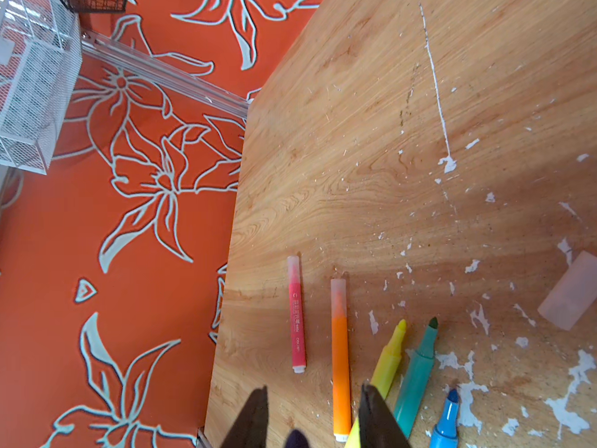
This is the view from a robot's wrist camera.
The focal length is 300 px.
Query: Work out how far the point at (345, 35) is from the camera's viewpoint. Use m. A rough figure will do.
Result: approximately 0.42 metres
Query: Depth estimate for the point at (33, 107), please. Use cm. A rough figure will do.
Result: approximately 52 centimetres
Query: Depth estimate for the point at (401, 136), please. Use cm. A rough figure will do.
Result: approximately 29 centimetres
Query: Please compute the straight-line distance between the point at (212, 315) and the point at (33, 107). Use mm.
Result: approximately 478 millimetres
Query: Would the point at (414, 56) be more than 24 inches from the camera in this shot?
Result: no
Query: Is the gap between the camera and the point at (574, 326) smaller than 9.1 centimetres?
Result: no
